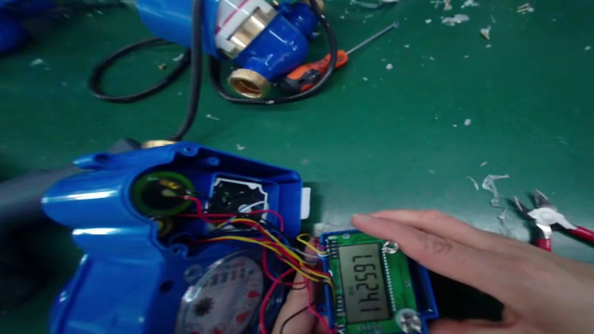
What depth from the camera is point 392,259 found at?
0.134m

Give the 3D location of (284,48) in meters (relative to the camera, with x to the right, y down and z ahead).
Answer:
(-0.008, -0.138, 0.243)

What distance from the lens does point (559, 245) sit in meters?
0.144

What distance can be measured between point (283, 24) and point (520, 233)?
29.4cm

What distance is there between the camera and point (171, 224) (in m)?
0.146

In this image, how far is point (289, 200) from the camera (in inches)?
7.73

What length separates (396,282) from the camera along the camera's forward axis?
129 millimetres

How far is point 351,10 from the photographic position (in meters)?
0.328

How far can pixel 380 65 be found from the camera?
27.1 centimetres

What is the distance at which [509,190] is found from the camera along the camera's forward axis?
172mm

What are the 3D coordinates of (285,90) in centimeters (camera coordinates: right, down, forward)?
(-0.8, -9.8, 26.5)

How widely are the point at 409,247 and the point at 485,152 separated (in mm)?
150

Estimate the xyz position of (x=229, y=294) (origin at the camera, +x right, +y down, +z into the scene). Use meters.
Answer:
(-0.033, 0.090, 0.150)

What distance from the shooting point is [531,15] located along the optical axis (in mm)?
251

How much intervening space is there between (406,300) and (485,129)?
194mm
